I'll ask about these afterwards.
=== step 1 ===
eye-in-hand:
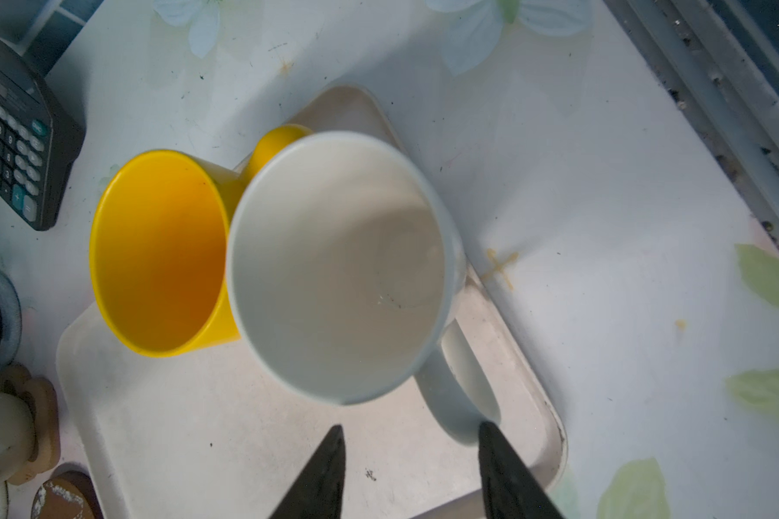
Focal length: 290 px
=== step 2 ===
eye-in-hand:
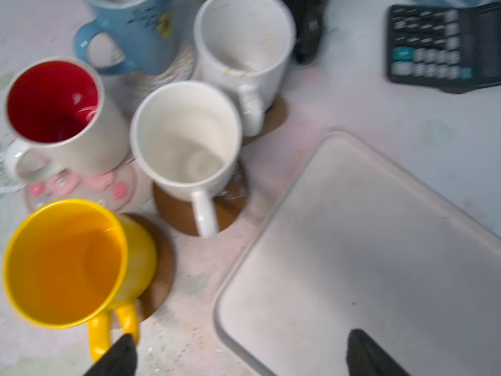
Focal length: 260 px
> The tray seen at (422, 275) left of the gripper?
No.
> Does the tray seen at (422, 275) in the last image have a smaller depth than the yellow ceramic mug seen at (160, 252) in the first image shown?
No.
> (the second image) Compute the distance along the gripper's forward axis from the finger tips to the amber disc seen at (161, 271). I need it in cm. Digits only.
15.3
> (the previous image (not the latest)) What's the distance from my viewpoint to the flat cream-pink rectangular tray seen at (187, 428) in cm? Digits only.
24.8
